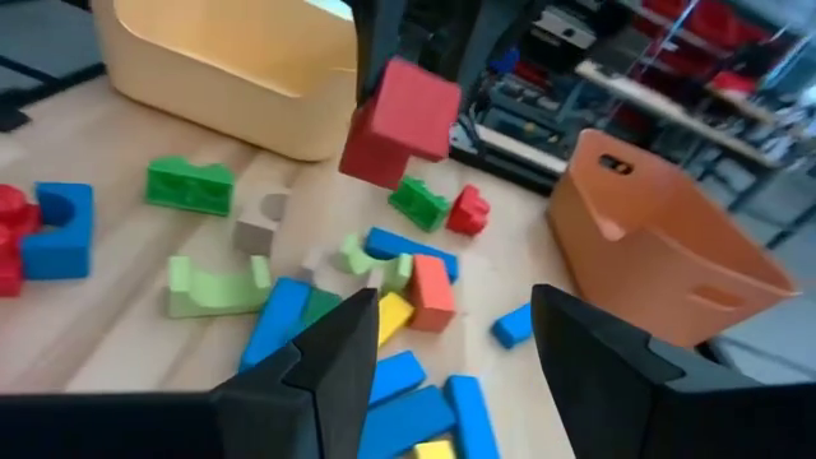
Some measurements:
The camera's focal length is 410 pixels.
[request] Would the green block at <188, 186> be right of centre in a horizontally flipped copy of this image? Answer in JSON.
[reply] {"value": "yes"}
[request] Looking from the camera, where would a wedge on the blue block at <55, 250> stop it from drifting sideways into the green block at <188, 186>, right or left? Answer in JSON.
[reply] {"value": "right"}
